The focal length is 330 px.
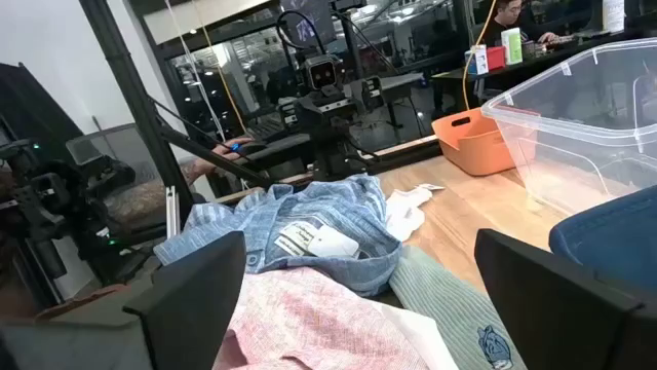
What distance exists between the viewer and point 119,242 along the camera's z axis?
31.79 inches

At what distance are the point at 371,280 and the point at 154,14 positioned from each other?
4.108m

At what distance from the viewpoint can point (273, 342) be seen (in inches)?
9.30

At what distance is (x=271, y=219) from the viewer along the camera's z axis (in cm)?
39.7

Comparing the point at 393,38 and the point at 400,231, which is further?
the point at 393,38

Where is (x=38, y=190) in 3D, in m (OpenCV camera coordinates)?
(-0.548, 0.011, 0.608)

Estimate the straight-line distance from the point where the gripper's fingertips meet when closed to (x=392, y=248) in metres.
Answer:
0.265

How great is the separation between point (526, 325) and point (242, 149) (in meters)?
1.046

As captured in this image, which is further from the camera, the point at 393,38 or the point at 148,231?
the point at 393,38

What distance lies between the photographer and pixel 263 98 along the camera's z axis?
375.5 cm

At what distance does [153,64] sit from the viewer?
345.7 centimetres

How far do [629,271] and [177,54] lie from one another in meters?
4.165

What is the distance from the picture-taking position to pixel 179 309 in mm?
69

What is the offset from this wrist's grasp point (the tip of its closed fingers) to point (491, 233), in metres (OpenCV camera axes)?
(0.037, -0.004, -0.008)

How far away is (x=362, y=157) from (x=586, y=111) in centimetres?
45.6

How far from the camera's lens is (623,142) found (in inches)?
10.11

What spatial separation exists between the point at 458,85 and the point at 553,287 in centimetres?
269.3

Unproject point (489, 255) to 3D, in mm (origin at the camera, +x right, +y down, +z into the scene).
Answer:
(46, 21, 100)

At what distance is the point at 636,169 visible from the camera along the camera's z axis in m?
0.265

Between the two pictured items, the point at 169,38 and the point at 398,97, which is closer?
the point at 398,97

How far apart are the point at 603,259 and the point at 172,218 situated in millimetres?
717

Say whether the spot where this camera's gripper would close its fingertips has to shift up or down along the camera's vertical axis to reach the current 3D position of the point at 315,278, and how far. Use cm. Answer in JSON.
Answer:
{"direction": "down", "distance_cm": 6.6}

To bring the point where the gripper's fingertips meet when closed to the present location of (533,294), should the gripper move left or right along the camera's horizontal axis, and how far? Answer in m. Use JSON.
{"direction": "right", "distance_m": 0.038}

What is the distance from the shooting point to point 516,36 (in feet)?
7.036

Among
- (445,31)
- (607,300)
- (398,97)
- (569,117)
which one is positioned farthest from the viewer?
(445,31)

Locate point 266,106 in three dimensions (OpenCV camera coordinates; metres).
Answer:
(-0.785, -0.888, 3.783)

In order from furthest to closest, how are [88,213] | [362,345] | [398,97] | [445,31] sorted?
[445,31]
[398,97]
[88,213]
[362,345]
